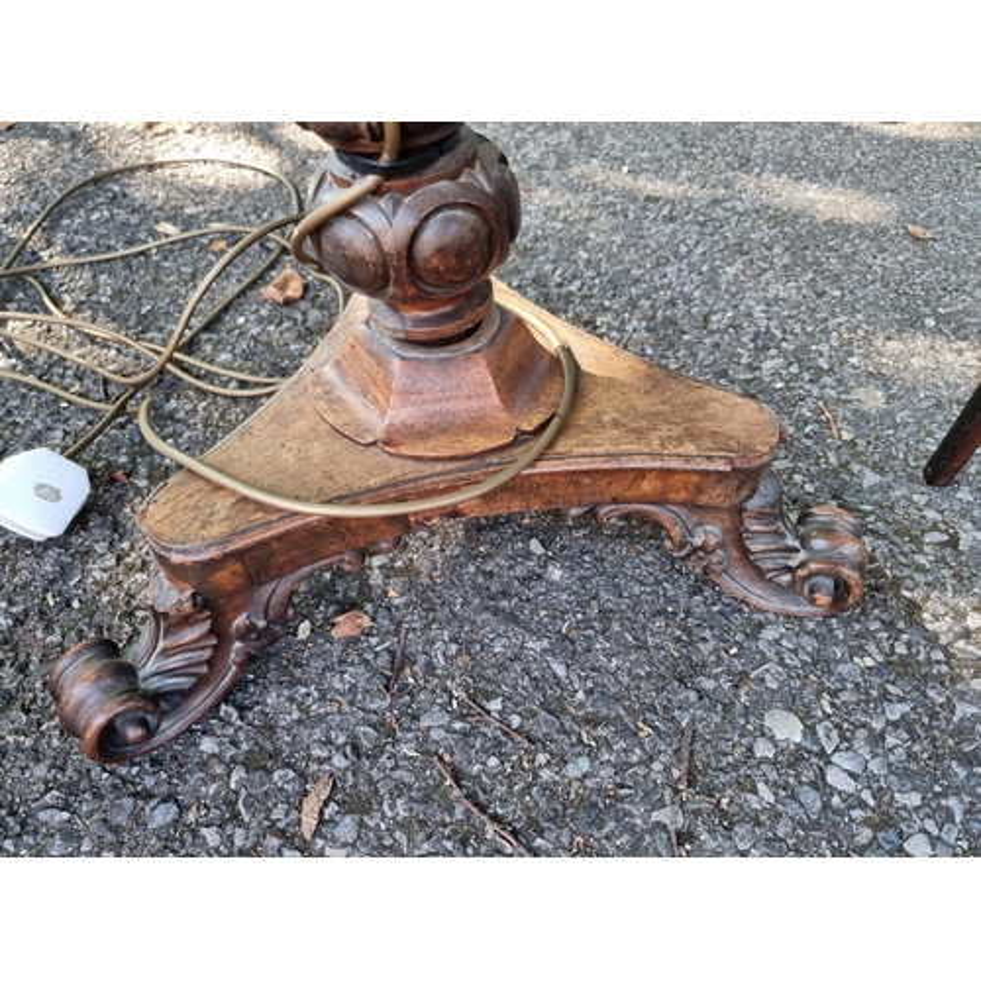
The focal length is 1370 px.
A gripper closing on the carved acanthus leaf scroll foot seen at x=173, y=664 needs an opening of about 6 cm.
